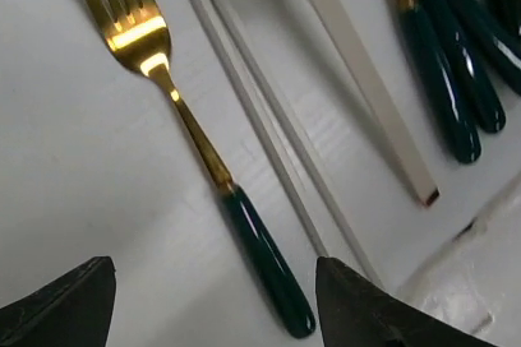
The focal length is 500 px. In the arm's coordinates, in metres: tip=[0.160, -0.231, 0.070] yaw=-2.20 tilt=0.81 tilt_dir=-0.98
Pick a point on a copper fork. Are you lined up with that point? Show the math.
Copper fork: at (123, 8)
Going straight down, the gripper lands at: (166, 233)
Gap right in the image ~ -0.015 m
Gap up in the image ~ 0.087 m
Image right, in the arm's axes = (cos(yaw), sin(yaw)) = (cos(-2.20), sin(-2.20)) = (-0.589, -0.808)
Image up, in the arm's axes = (-sin(yaw), cos(yaw)) = (0.808, -0.589)
Move = gap right * image right + gap up * image up = -0.015 * (-0.589, -0.808) + 0.087 * (0.808, -0.589) = (0.079, -0.039) m
New position = tip + move = (0.160, -0.231) + (0.079, -0.039) = (0.239, -0.270) m
Length of the move = sqrt(0.079**2 + (-0.039)**2) = 0.088 m
Lined up (within 0.02 m)? 0.088 >= 0.02, so no
